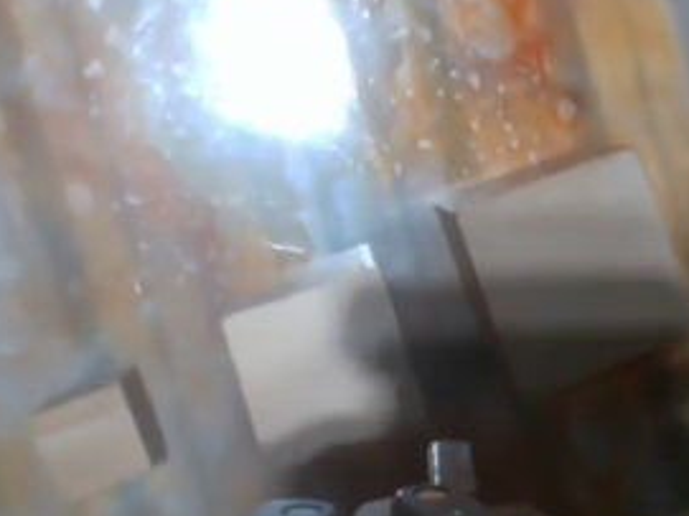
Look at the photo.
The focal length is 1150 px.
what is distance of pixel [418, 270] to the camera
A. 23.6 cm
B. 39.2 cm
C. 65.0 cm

B

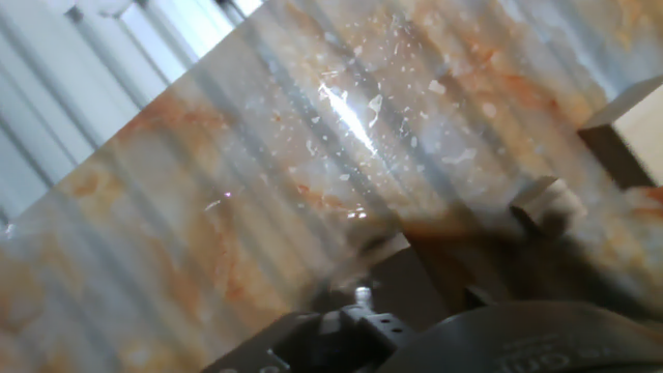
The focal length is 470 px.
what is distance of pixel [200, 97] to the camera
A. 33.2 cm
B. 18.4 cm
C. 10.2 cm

A

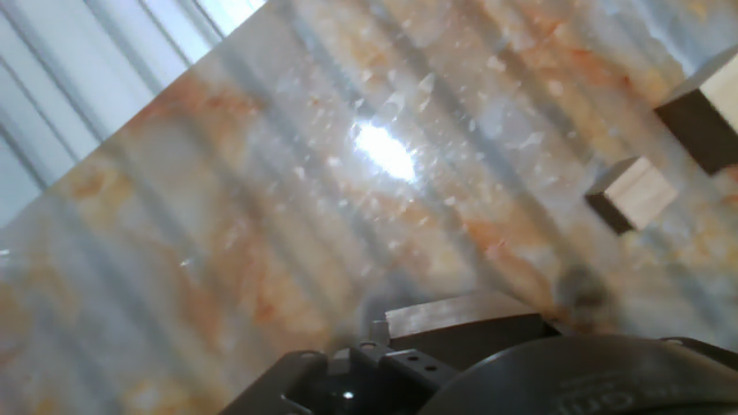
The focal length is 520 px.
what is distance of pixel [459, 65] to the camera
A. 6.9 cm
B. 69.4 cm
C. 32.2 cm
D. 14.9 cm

C

